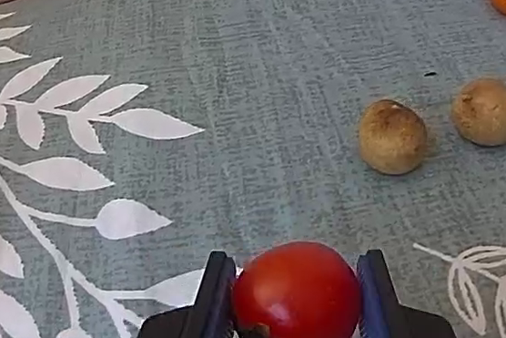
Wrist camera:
If this shot were printed on clear film and looked at from the front, would the round red tomato at x=298, y=298 appear on the right or left of the brown round fruit at x=389, y=134?
[A] right
[B] left
Answer: [B]
Compared with the brown round fruit at x=389, y=134, which side edge of the frame is the round red tomato at x=298, y=298 farther from, left or right?
[A] left
[B] right
Answer: [B]
Would the brown round fruit at x=389, y=134 need a longer hook than the round red tomato at x=298, y=298 to pull it in to the camera?
[A] yes
[B] no
Answer: [A]
If the round red tomato at x=298, y=298 gets picked up only if it is not farther from the camera than the brown round fruit at x=389, y=134, does the round red tomato at x=298, y=298 get picked up?
[A] no
[B] yes
Answer: [B]
